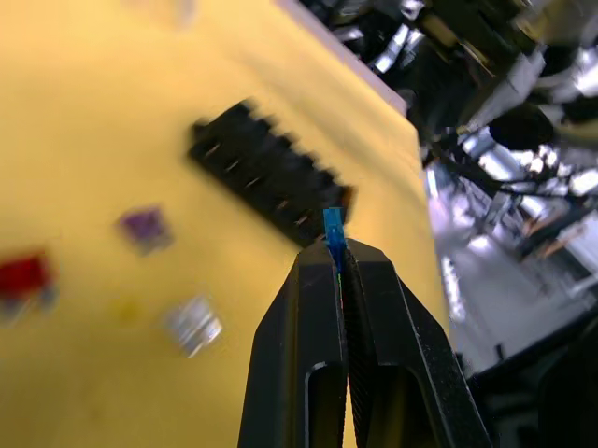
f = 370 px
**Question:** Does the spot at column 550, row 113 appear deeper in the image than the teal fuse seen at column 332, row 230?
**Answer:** yes

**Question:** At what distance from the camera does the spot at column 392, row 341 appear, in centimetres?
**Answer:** Its depth is about 6.1 centimetres.

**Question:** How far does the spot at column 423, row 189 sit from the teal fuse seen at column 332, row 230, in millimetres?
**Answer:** Looks like 317 millimetres.

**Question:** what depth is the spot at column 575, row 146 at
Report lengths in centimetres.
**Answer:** Roughly 33.5 centimetres.

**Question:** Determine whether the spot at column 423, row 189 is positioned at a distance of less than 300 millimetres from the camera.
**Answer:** no

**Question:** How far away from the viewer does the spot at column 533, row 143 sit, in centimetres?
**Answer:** Depth: 36.0 centimetres.

